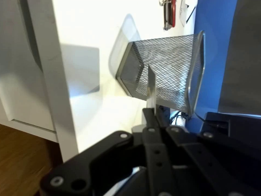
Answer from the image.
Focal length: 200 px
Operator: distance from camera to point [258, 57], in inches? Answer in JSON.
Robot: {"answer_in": 29.0}
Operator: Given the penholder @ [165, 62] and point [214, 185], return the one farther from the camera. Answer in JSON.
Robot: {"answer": "penholder @ [165, 62]"}
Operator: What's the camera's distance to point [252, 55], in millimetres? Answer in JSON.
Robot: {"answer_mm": 745}
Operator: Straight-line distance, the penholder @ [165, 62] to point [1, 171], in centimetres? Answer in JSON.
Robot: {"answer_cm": 102.5}
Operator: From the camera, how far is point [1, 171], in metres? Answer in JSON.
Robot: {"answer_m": 0.929}
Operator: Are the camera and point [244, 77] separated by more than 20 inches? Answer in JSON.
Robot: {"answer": true}
